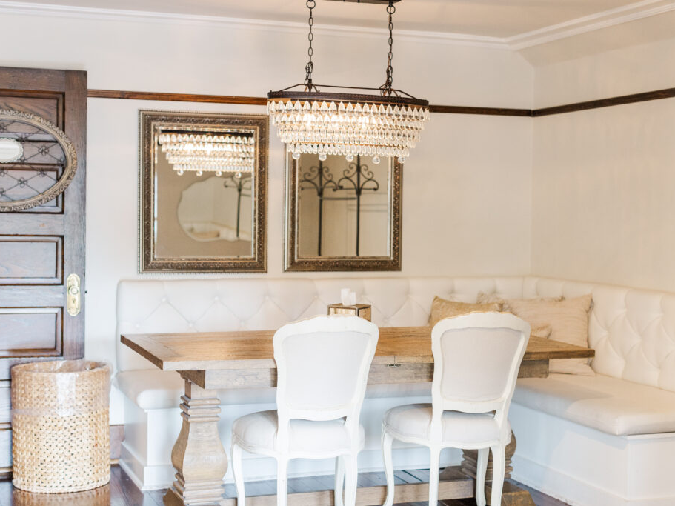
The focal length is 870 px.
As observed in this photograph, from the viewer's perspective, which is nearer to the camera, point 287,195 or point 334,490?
point 334,490

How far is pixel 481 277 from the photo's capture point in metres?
5.63

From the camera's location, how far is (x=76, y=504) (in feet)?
13.3

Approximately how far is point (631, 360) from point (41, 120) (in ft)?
11.1

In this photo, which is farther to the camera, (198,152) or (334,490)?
(198,152)

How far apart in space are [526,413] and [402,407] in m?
0.99

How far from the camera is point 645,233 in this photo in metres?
4.88

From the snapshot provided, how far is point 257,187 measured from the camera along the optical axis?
5172 millimetres

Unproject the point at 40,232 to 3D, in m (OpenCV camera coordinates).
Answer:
(-1.61, -0.11, 4.70)

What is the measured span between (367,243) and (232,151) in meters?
1.02

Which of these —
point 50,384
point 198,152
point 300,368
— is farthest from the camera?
point 198,152

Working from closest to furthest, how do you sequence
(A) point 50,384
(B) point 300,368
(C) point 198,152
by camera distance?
(B) point 300,368
(A) point 50,384
(C) point 198,152

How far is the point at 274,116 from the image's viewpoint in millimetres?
3695

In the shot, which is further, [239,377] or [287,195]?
[287,195]

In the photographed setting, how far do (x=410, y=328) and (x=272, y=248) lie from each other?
3.84ft

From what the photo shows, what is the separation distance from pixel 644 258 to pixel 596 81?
3.73 ft

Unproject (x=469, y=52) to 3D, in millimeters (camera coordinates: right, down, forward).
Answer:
(850, -1294, 5641)

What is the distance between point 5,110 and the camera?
15.1 ft

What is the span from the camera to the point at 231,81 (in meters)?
5.10

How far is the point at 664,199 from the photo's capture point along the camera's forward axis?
4756mm

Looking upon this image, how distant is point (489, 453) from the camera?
14.1 ft

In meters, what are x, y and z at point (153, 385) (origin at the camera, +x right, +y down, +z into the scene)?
(-0.92, 0.66, 4.35)

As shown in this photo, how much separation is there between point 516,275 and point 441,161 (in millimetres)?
922
